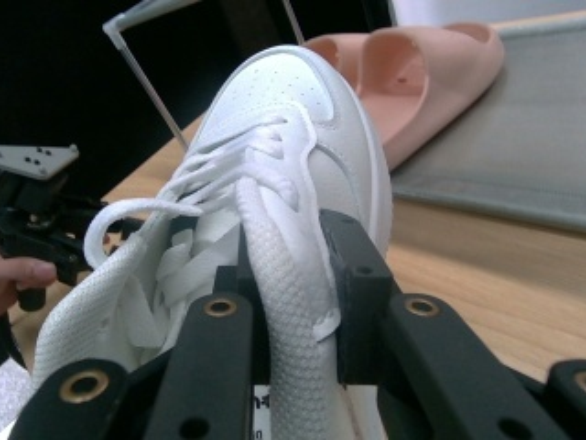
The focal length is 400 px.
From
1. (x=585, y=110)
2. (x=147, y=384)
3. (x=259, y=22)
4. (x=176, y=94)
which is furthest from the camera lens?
(x=259, y=22)

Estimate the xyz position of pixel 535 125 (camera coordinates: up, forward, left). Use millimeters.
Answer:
(74, 323, -188)

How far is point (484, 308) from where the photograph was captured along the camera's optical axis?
235 mm

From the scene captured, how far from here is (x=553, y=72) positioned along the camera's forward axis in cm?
36.1

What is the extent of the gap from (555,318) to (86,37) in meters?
1.314

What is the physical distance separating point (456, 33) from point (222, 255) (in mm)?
354

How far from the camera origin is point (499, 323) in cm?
22.5

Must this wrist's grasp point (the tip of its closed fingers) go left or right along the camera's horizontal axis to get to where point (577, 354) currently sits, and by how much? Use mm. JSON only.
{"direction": "right", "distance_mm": 136}

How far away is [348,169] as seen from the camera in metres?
0.144

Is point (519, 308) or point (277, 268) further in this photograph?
point (519, 308)

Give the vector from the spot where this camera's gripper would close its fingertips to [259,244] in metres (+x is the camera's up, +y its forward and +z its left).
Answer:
(0.001, -0.027, 0.008)

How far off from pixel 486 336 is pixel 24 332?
1.400ft

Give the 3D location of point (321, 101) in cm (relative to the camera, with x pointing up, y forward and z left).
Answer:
(4.9, 16.6, -1.1)

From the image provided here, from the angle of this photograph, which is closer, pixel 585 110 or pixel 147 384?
pixel 147 384

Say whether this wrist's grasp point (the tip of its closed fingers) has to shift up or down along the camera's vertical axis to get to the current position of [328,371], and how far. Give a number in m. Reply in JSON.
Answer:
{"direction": "down", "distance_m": 0.023}

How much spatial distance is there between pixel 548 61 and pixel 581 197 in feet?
0.593

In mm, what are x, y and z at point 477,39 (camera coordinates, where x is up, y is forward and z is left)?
(174, 395, -176)

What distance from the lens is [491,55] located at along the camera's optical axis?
37.6 centimetres

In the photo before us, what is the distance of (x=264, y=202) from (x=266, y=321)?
0.031m

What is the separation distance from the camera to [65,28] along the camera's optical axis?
3.541 ft

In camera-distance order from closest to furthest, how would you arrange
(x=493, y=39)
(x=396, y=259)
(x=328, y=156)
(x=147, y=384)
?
(x=147, y=384) < (x=328, y=156) < (x=396, y=259) < (x=493, y=39)

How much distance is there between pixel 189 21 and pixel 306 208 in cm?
145.6

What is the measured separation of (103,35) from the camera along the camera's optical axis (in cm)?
115.3

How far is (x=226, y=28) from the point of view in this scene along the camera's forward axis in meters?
1.441

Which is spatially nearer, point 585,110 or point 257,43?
point 585,110

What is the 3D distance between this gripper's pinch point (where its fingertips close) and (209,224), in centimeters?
3.1

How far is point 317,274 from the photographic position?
0.086 meters
